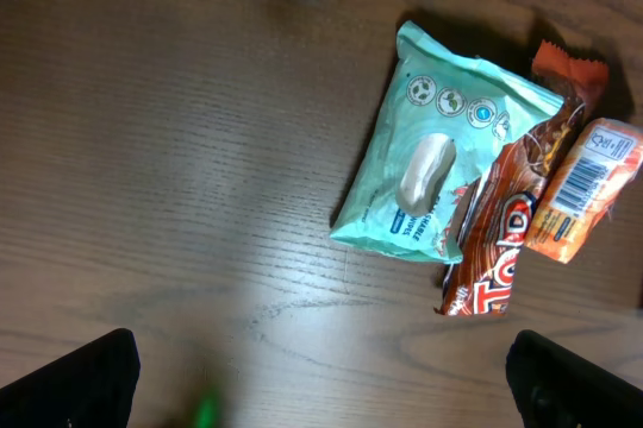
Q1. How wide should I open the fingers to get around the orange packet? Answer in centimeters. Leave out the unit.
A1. 3.5

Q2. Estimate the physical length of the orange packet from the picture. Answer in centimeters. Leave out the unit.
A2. 7.9

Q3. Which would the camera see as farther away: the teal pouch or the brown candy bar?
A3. brown candy bar

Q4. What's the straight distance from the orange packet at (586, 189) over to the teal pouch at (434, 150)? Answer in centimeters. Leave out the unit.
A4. 9.0

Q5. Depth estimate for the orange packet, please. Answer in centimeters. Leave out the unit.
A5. 20.5

